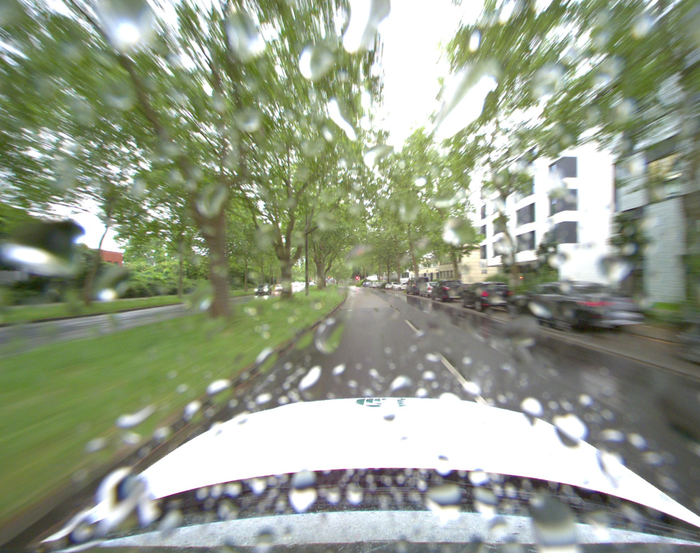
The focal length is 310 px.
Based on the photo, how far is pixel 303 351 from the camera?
7073 mm

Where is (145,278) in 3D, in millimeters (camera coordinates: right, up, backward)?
(-26792, -342, -43124)

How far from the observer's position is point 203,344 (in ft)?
22.4

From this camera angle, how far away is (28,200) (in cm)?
1938

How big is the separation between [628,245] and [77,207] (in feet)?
109

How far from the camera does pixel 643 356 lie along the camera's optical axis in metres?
5.24

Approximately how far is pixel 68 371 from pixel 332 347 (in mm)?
4514

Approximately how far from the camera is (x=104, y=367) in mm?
5169

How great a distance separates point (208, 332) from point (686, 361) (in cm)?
1002

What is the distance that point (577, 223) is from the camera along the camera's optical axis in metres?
26.8

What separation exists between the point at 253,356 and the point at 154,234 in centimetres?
2916

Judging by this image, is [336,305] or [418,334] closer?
[418,334]

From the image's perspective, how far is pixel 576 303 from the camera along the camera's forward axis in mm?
7822

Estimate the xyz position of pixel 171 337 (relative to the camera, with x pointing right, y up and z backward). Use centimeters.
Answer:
(-395, -136, -722)

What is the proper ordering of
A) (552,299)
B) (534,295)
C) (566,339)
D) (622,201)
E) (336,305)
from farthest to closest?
(622,201), (336,305), (534,295), (552,299), (566,339)

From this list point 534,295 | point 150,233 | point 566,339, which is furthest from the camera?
point 150,233

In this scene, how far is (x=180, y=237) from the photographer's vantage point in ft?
106

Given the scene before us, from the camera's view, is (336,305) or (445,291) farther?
(445,291)

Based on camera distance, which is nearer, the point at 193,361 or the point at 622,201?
the point at 193,361

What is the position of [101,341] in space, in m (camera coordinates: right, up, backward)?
(-5.49, -1.45, -7.35)

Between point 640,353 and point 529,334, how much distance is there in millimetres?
2664

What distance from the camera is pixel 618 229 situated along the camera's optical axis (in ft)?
53.9

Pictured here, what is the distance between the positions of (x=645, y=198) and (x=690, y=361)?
21.0 m
